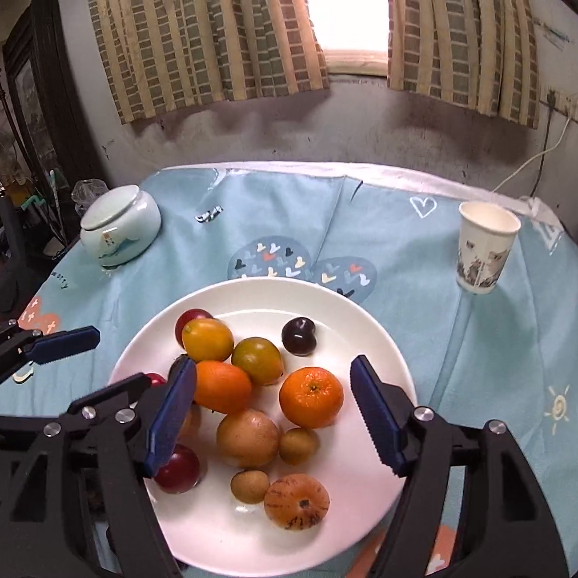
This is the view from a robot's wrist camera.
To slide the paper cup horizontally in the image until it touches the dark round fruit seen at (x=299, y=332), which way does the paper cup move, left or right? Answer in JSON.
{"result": "left"}

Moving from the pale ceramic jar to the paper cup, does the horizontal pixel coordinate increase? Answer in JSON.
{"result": "yes"}

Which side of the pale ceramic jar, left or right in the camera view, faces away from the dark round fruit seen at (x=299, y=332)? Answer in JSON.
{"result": "left"}

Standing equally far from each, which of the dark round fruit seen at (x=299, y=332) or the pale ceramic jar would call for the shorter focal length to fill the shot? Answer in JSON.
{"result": "the pale ceramic jar"}

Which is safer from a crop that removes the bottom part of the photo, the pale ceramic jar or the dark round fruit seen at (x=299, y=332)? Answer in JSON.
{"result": "the pale ceramic jar"}

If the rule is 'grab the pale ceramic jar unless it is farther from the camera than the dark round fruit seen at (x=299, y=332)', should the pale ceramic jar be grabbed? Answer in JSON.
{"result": "no"}

